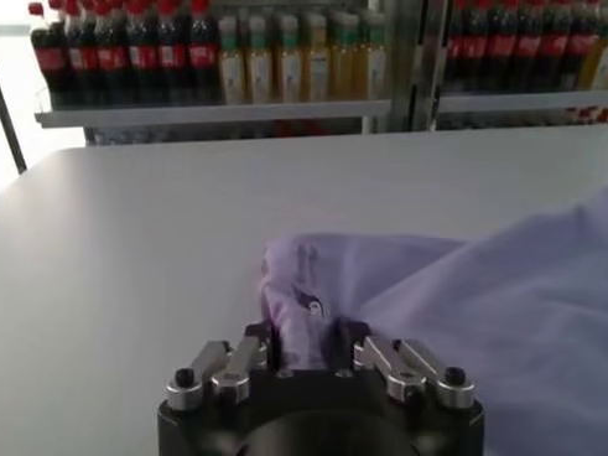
In camera coordinates, the point at (514, 108) has a depth of 45in.
In camera coordinates, the point at (172, 81) has a depth of 39in.
In camera coordinates, the point at (378, 174) has a depth of 18in.
In camera coordinates, the point at (60, 239) has a depth of 13in.
In camera coordinates, the point at (199, 283) has a depth of 11in.
In camera coordinates, the point at (61, 161) has a depth of 19in.
In this image, the depth of the point at (25, 20) is roughly 53in.
